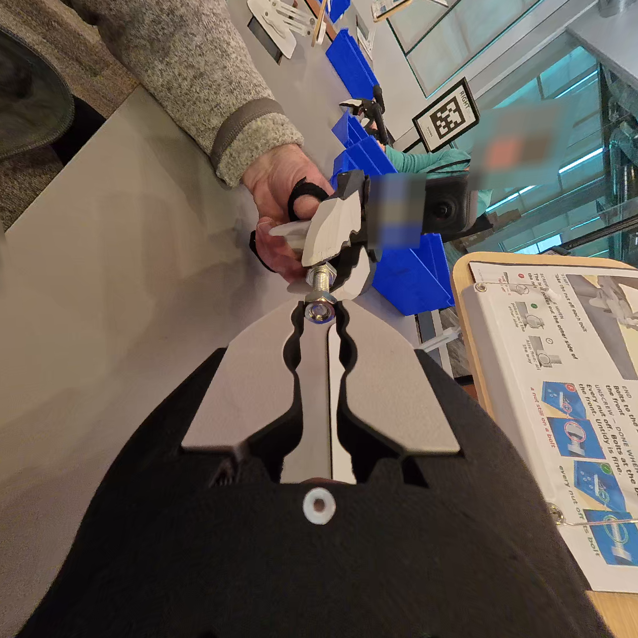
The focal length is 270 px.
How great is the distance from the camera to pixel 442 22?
141.57 inches

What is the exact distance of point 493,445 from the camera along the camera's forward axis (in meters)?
0.065

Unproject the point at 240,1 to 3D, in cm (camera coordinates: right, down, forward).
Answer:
(-22.6, -91.0, 76.8)

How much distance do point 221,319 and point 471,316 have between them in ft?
0.816

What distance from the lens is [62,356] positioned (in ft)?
0.526

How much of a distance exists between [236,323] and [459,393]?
217mm

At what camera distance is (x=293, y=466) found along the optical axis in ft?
0.823

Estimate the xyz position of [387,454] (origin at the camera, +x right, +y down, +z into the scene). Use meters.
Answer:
(0.017, 0.033, 0.065)

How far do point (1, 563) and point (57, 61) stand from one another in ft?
5.282

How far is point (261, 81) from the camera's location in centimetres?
26.1

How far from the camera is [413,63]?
12.867ft

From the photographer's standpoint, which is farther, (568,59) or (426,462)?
(568,59)

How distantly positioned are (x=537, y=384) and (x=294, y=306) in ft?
0.826

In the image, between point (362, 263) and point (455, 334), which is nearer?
point (362, 263)

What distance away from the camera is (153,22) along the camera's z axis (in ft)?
0.745

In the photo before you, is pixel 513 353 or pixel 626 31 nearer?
pixel 513 353

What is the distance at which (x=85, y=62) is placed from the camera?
1.073m

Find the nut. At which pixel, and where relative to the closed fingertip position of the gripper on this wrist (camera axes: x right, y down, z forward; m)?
[320, 312], offset (0.000, 0.004, -0.005)
